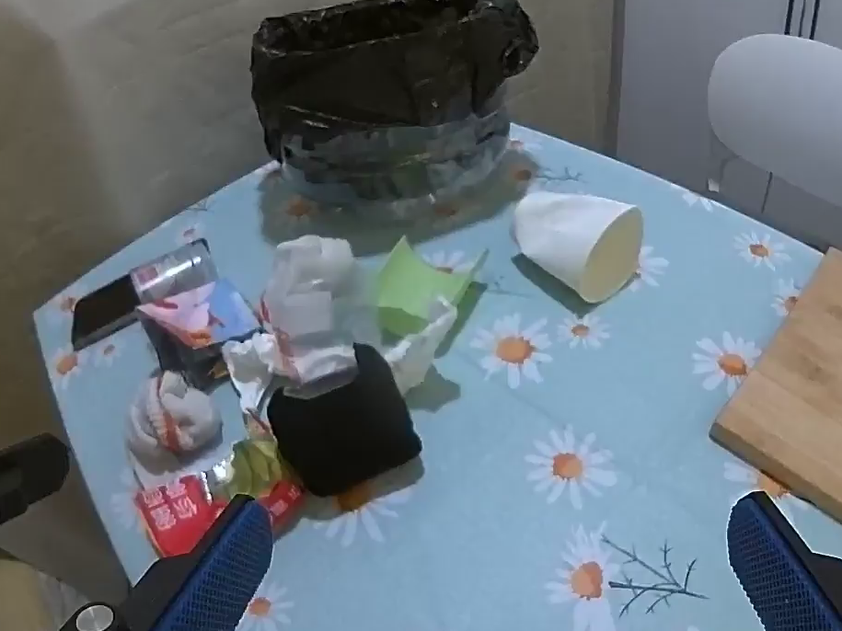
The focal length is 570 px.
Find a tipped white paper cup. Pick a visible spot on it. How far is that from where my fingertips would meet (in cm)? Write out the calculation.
Where the fingertips would meet: pixel (496, 497), depth ~ 12.9 cm
Tipped white paper cup: pixel (582, 250), depth ~ 40.9 cm
Ahead = object depth - fingertip depth = 40.9 - 12.9 = 28.0 cm
Right of the fingertips ~ 6.6 cm
Down from the fingertips ~ -10.3 cm
Distance = sqrt(ahead**2 + right**2 + down**2) = sqrt(28.0**2 + 6.6**2 + (-10.3)**2) = 30.6 cm
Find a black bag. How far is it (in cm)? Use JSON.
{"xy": [394, 98], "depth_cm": 41.1}
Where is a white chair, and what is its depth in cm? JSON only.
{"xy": [813, 126], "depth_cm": 82.2}
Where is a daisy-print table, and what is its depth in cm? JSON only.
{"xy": [495, 558], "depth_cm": 30.3}
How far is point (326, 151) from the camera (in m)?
0.442
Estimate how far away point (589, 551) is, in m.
0.302
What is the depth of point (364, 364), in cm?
33.1
